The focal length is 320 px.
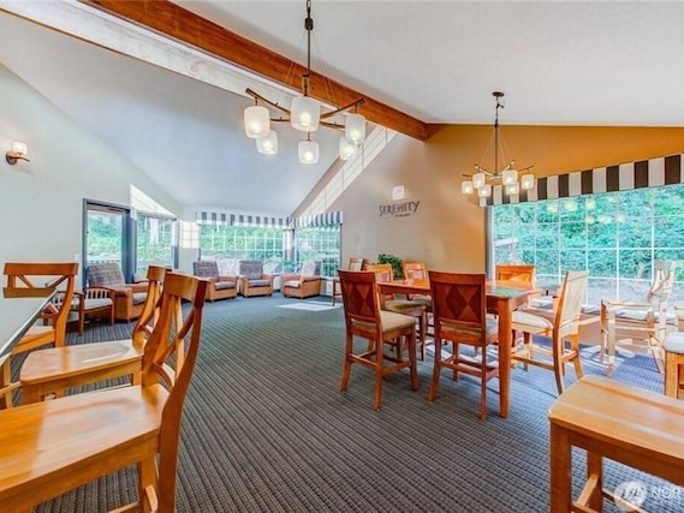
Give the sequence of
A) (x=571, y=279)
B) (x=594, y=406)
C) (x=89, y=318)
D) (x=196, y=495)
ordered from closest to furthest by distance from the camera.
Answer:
(x=594, y=406) → (x=196, y=495) → (x=571, y=279) → (x=89, y=318)

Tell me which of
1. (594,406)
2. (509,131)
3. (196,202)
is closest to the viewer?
(594,406)

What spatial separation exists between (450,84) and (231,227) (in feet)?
23.0

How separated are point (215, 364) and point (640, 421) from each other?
11.0 ft

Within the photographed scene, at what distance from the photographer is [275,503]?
4.98ft

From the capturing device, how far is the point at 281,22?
2729 millimetres

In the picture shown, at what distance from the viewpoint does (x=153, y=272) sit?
1.83m

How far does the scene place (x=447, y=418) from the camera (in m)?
2.22

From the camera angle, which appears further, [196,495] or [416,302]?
[416,302]

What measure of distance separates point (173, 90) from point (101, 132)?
1435mm

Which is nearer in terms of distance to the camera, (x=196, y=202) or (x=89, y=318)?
(x=89, y=318)

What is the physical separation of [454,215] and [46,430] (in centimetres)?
518

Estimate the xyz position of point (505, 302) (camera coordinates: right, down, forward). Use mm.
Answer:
(1184, 329, 2266)

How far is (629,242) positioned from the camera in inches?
140

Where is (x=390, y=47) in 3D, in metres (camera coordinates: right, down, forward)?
(0.43, -1.82, 2.79)

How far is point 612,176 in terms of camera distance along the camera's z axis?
3.50 m

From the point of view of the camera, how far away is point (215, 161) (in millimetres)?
6831

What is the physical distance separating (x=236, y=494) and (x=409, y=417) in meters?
1.18

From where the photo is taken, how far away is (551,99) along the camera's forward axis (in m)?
3.07

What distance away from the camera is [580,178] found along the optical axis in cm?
377

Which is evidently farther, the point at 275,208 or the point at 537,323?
the point at 275,208

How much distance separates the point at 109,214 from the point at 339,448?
5.91 metres

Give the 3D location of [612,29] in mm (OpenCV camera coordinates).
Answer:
(1589, -1332, 1810)
